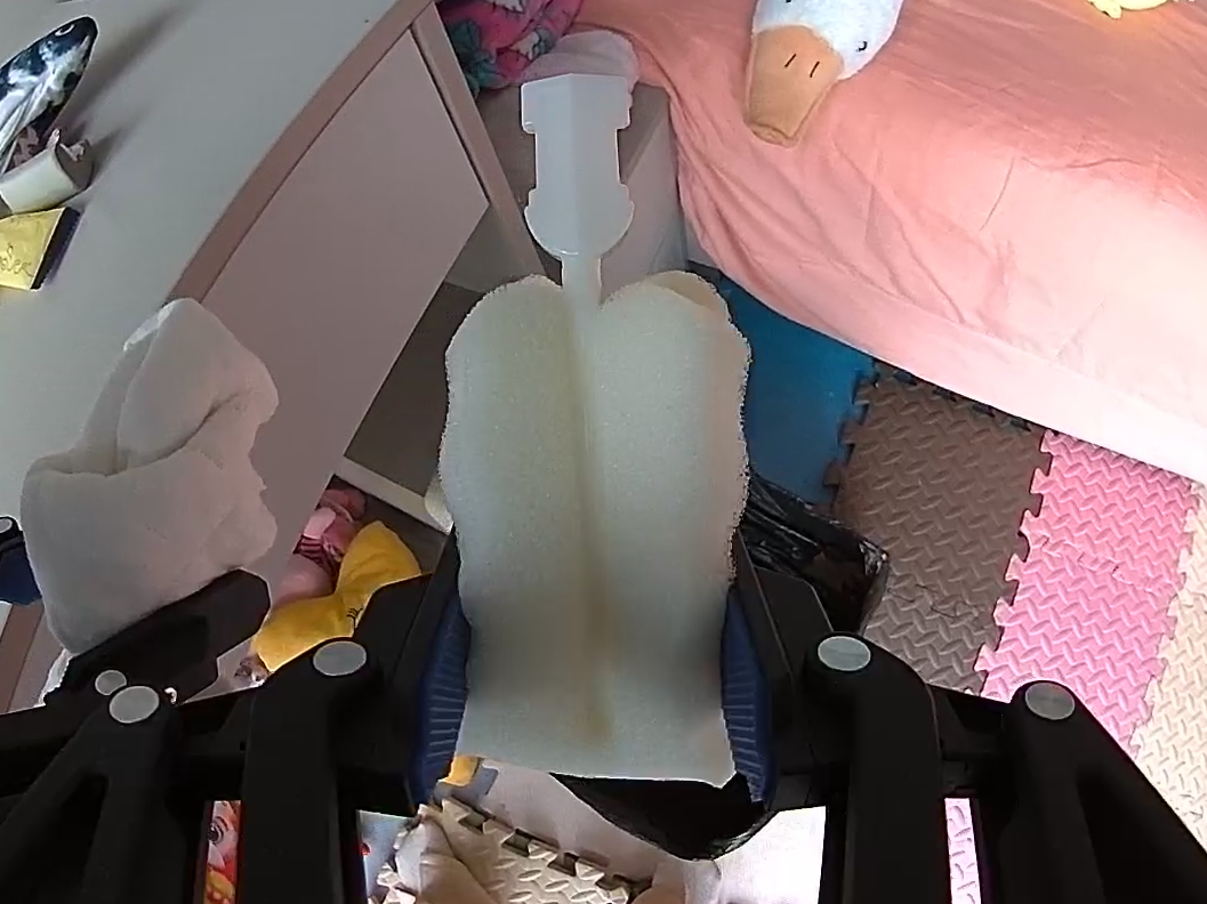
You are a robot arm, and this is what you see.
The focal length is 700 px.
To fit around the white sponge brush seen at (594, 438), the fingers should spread 39 millimeters.
